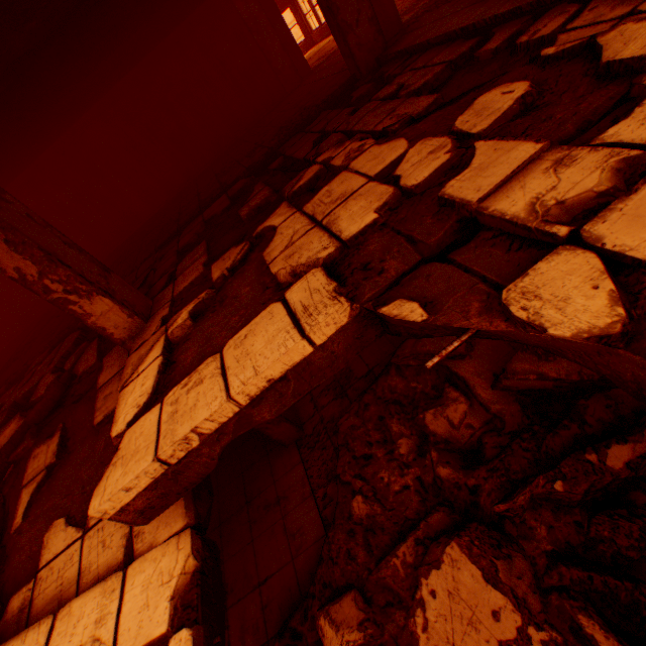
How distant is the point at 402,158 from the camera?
2611 millimetres

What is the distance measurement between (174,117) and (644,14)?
9.89 m

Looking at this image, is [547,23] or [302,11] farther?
[302,11]

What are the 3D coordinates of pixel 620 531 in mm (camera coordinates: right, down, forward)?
(1939, 1360, 2107)

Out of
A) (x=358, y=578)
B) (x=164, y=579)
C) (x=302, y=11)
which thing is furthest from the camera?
(x=302, y=11)

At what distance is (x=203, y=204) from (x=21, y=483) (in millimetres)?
4902

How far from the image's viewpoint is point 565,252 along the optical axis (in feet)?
4.17

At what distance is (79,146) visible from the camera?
8.49m

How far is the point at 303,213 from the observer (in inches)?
117

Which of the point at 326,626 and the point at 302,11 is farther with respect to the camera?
the point at 302,11

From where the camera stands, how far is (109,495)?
1902 millimetres

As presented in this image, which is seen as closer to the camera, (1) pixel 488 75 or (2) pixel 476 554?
(2) pixel 476 554

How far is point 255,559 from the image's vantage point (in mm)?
4387

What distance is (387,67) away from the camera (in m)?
5.02

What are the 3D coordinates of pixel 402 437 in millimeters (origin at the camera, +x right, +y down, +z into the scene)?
(916, 1325, 3734)

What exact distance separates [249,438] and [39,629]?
3.73 m

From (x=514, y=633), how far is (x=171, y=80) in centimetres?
1174

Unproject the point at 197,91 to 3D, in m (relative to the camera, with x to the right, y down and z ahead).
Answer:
(-3.40, -6.26, 8.73)

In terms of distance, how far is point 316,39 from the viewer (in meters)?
16.7

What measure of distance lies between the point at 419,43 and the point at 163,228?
580 centimetres

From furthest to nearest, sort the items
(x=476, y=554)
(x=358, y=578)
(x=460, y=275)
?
(x=358, y=578)
(x=476, y=554)
(x=460, y=275)

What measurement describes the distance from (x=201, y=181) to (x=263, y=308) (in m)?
7.62

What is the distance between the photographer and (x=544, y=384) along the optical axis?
9.71ft
